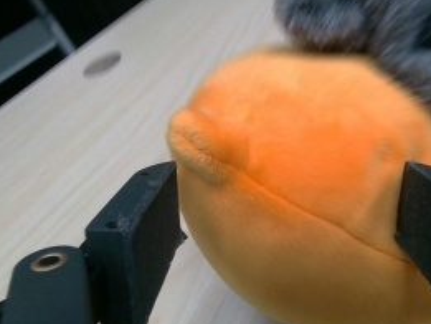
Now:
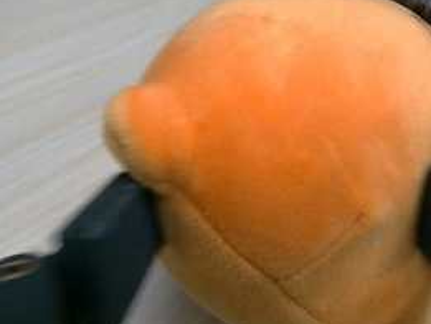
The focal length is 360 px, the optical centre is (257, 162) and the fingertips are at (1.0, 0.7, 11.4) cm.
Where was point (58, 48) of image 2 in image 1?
[94, 155]
